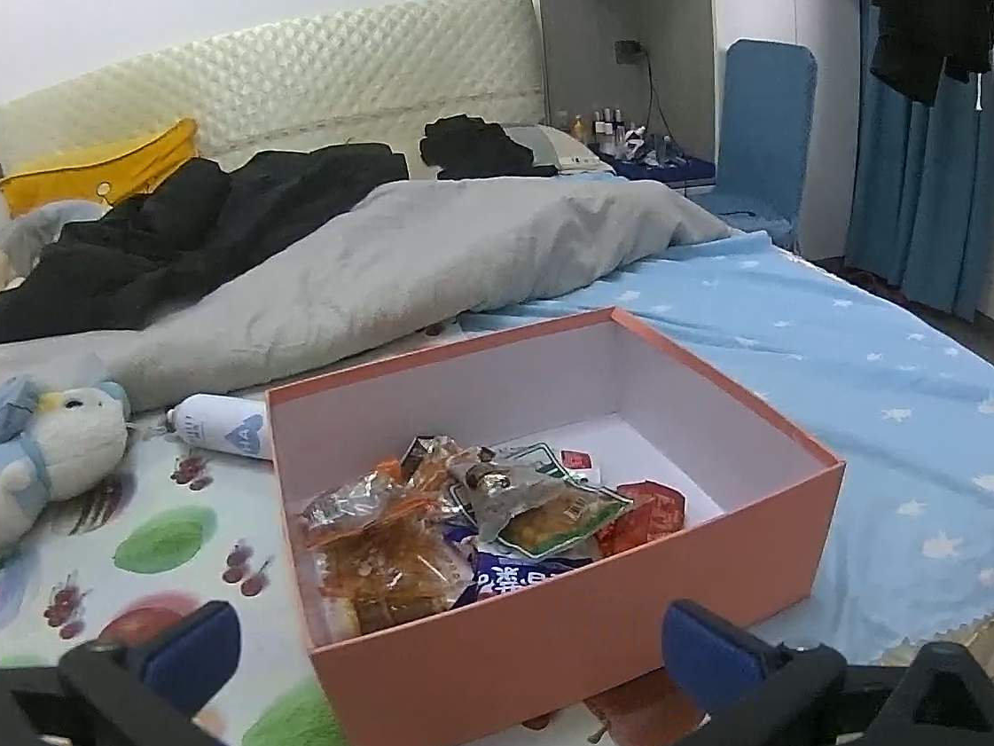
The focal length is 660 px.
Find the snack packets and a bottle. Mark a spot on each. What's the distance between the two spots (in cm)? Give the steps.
Snack packets: at (468, 522), depth: about 52.7 cm
Bottle: at (224, 429), depth: about 64.2 cm
Difference across the image: about 25.6 cm
Depth difference = 64.2 - 52.7 = 11.5 cm
Total distance = sqrt(difference across the image^2 + depth difference^2) = sqrt(25.6^2 + 11.5^2) = 28.1 cm
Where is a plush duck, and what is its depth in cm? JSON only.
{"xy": [25, 468], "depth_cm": 55.4}
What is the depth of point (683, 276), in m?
0.927
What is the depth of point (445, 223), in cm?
93.6
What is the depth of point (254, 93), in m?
1.745
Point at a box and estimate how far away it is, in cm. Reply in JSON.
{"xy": [566, 654], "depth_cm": 34.2}
